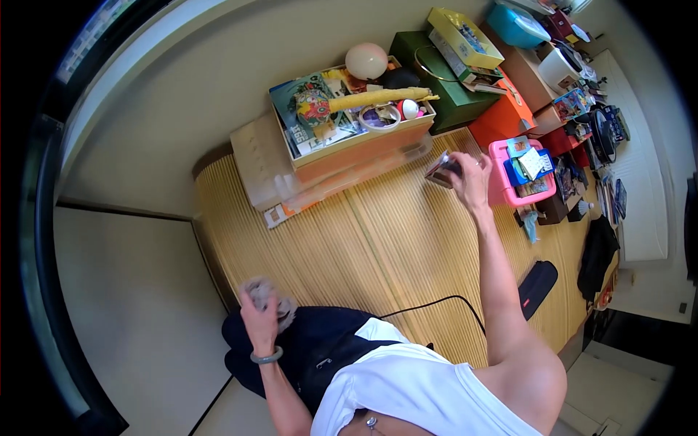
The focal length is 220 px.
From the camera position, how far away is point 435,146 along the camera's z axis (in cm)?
63.7

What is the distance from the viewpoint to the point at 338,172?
1.884 ft

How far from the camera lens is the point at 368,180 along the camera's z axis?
1.978 ft

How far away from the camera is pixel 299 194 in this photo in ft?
1.825

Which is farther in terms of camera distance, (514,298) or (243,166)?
(243,166)

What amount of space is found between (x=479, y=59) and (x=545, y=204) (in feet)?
1.828

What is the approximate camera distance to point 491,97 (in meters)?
0.445

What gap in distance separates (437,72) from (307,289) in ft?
2.158

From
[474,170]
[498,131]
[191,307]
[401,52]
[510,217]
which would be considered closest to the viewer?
[474,170]

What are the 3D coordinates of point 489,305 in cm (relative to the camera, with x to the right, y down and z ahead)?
(24.9, 14.6, 36.6)

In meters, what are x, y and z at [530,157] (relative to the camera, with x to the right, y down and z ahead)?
(0.468, -0.199, 0.466)

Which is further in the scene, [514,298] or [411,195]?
[411,195]

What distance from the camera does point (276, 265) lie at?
57.2cm

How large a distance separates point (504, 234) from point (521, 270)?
17.4cm

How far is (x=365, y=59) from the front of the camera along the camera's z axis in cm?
38.7

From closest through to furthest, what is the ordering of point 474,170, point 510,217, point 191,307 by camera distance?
1. point 474,170
2. point 510,217
3. point 191,307

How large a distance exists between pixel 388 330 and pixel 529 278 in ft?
1.770

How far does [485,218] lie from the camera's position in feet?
1.293

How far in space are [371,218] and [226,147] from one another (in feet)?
1.567

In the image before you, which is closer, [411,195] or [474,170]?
[474,170]

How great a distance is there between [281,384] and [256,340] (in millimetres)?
101

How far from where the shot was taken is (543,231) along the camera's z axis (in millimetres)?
658

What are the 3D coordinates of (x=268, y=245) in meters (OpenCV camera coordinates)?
(-0.250, 0.044, 0.565)
